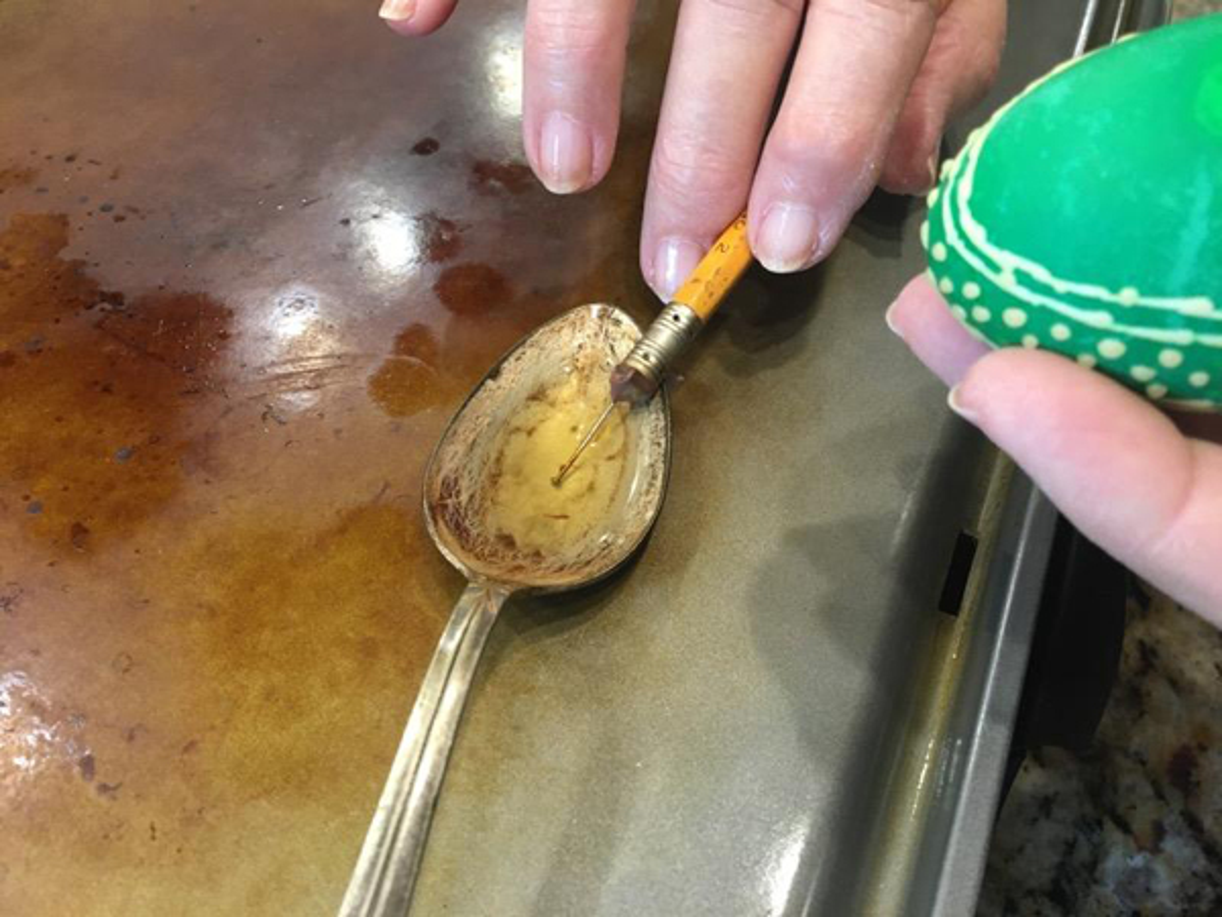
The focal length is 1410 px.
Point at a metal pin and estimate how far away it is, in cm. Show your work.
Position in the image: (583, 447)
Edge pixels: (552, 486), (614, 402)
Size in the image = sqrt((614 - 552)^2 + (486 - 402)^2) = 104 px
Actual size: about 1.6 cm
Distance from the camera = focal length * actual size / size in the image = 1410 * 1.6 / 104 = 21.7 cm
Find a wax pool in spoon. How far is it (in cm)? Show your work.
Position in the image: (544, 457)
Edge pixels: (526, 551), (589, 375)
Size in the image = sqrt((589 - 526)^2 + (551 - 375)^2) = 187 px
Actual size: about 2.9 cm
Distance from the camera = focal length * actual size / size in the image = 1410 * 2.9 / 187 = 21.9 cm
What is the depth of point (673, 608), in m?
0.210
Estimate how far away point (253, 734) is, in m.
0.200
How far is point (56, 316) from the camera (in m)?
0.231
